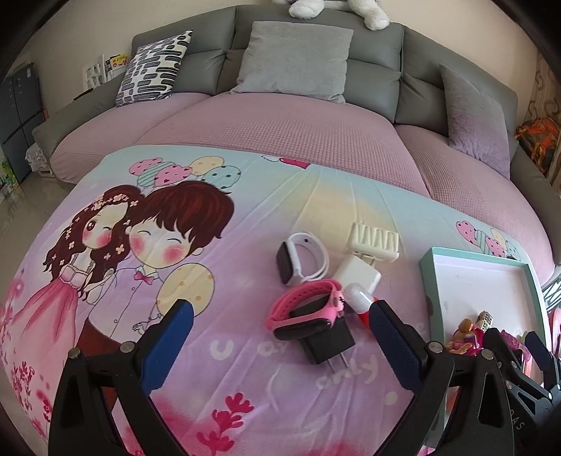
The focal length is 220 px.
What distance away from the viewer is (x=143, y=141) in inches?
16.97

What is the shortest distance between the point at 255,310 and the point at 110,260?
19.4 cm

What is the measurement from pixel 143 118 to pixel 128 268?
2.127ft

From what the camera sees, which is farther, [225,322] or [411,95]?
[411,95]

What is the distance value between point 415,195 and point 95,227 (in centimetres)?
51.7

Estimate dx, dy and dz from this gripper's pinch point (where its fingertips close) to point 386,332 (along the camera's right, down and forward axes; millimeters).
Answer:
(50, 8, -45)

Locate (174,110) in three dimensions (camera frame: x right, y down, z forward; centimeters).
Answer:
(-37.6, -46.8, 59.6)

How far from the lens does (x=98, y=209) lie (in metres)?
0.246

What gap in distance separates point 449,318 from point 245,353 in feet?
0.745

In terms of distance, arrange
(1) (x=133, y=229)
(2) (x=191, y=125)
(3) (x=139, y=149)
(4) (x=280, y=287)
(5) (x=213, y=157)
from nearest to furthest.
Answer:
1. (4) (x=280, y=287)
2. (1) (x=133, y=229)
3. (5) (x=213, y=157)
4. (3) (x=139, y=149)
5. (2) (x=191, y=125)

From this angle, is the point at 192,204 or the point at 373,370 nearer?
the point at 373,370

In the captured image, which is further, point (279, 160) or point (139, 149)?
point (139, 149)

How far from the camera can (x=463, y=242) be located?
25.3 centimetres

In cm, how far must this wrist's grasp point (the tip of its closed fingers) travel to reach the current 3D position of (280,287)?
7.7

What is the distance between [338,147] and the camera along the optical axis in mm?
402

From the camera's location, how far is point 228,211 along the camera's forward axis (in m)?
0.259

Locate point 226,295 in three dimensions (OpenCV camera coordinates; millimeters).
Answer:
(-51, 51, 199)

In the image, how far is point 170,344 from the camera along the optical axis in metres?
0.079

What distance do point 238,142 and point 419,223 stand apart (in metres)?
0.360

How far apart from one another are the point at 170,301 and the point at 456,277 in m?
0.343

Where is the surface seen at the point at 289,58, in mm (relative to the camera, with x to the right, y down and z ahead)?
(34, -625, 538)

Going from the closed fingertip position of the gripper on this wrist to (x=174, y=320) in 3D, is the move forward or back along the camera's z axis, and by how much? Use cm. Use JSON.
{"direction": "back", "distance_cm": 4.5}

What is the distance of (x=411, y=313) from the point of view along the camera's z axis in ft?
0.626

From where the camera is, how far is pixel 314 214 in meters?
0.266

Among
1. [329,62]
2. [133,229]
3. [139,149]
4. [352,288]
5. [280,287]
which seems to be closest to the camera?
[352,288]

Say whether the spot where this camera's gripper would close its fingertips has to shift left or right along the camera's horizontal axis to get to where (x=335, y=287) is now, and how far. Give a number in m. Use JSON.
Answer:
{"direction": "right", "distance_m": 0.045}

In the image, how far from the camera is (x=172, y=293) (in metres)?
0.195
